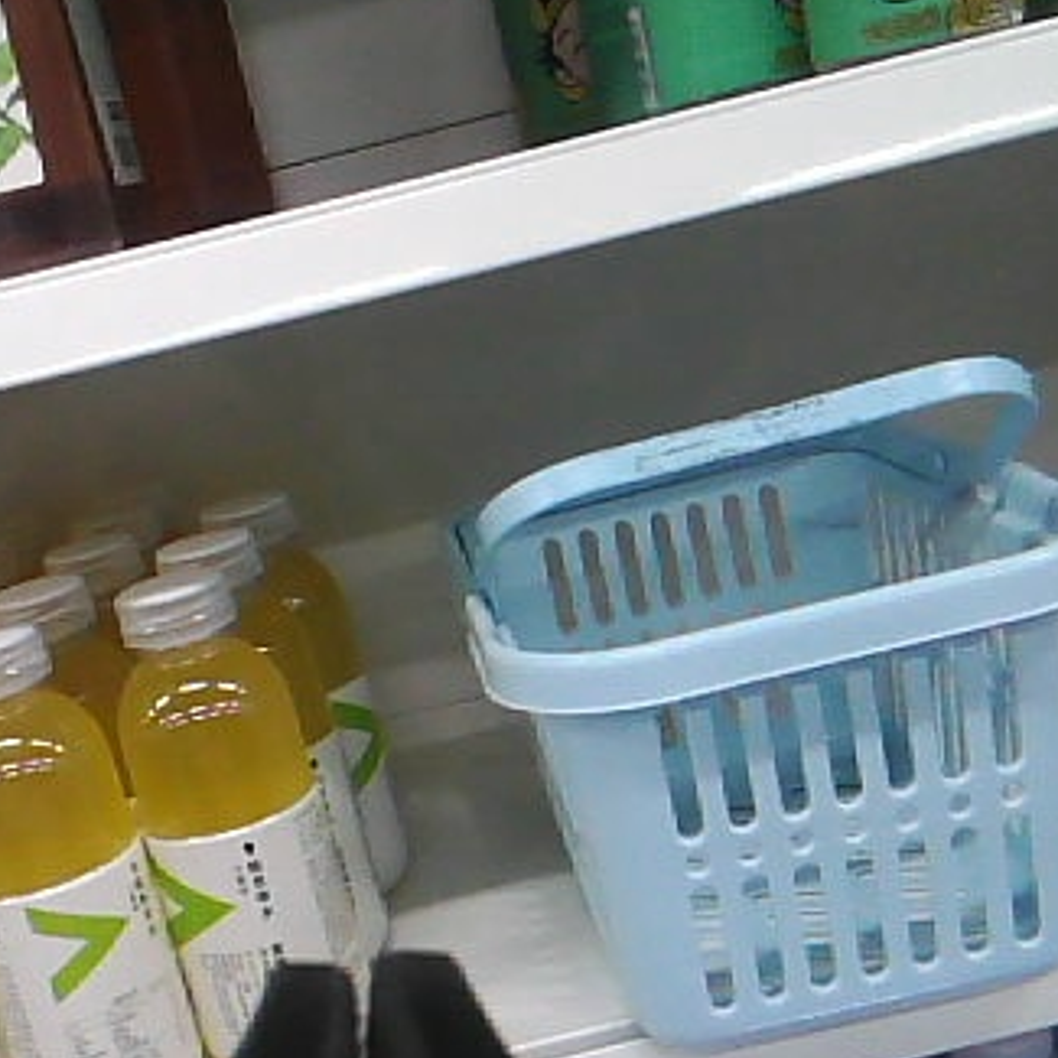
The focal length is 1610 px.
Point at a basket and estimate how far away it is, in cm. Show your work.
Location: (821, 835)
Edges: (749, 415), (902, 1007)
Size in pixels = √((902 - 749)² + (1007 - 415)²) = 611 px
Real size ≈ 20.0 cm
Depth = focal length · real size / size in pixels = 1610 · 20.0 / 611 = 52.7 cm
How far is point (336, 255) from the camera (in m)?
0.474
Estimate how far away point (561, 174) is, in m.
0.471
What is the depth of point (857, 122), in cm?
47.3
